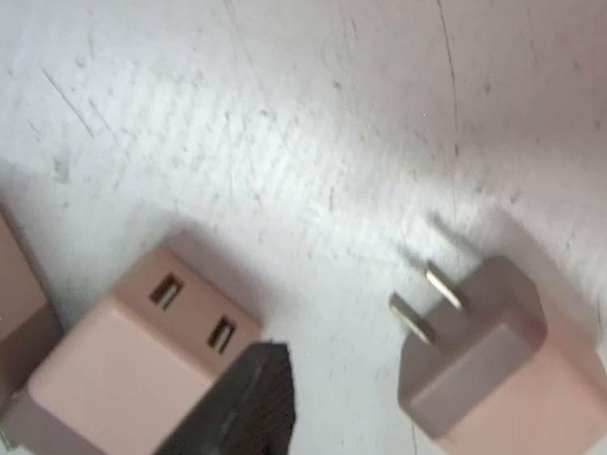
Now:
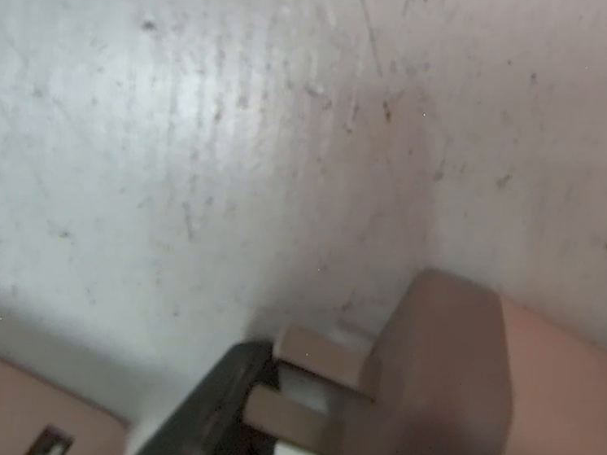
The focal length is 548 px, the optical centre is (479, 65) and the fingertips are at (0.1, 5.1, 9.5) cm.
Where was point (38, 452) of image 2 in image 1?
[221, 327]
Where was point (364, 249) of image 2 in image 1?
[433, 224]
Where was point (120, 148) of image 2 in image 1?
[302, 150]
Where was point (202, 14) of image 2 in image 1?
[366, 83]
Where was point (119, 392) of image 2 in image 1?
[259, 304]
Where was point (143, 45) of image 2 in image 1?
[331, 95]
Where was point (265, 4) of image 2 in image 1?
[401, 82]
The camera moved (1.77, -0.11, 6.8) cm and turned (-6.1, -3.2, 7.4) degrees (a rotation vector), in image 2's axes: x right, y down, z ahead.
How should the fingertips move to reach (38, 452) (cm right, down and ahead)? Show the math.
In image 1: (221, 327)
Lens distortion: small
Without the rotation = (221, 327) rotated by (6.1, 3.2, -7.4) degrees = (298, 280)
Parallax in x = 298 - 38 = 260 px
Pixels from centre = 298 - 479 = -181 px
Depth = (focal length × move right - pixels from centre × move ahead) / parallax = (548 × 1.77 - (-181) × 6.8) / 260 = (969.96 - (-1230.8)) / 260 = 2200.76 / 260 = 8.5 cm
Right of the camera ≈ -6.8 cm
Down from the camera ≈ 5.6 cm
From the fingertips = (right, down, depth) - fingertips = (-6.8, 5.6, 8.5) - (0.1, 5.1, 9.5) = (-6.9, 0.5, -1.0) cm
Between the fingers? no
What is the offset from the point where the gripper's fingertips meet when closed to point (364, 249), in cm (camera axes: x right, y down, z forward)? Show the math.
In image 1: (433, 224)
Lens distortion: small
Without the rotation = (433, 224) rotated by (6.1, 3.2, -7.4) degrees = (481, 165)
Parallax in x = 481 - 364 = 117 px
Pixels from centre = 481 - 479 = 2 px
Depth = (focal length × move right - pixels from centre × move ahead) / parallax = (548 × 1.77 - 2 × 6.8) / 117 = (969.96 - 13.6) / 117 = 956.36 / 117 = 8.2 cm
Right of the camera = (x - centre x) × depth / focal length = (364 - 479) × 8.2 / 548 = -1.7 cm
Down from the camera = (y - centre y) × depth / focal length = (249 - 65) × 8.2 / 548 = 2.8 cm
From the fingertips = (right, down, depth) - fingertips = (-1.7, 2.8, 8.2) - (0.1, 5.1, 9.5) = (-1.8, -2.3, -1.3) cm
Between the fingers? no
